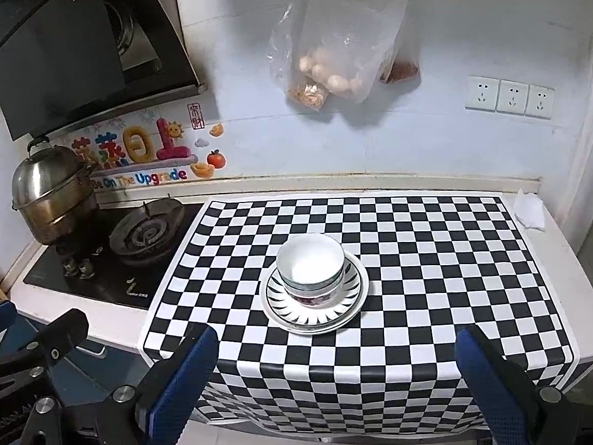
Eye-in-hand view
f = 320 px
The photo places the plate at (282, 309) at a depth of 55 centimetres.
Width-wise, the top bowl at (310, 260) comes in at 11 centimetres.
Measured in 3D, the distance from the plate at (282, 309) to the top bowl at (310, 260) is 11 centimetres.
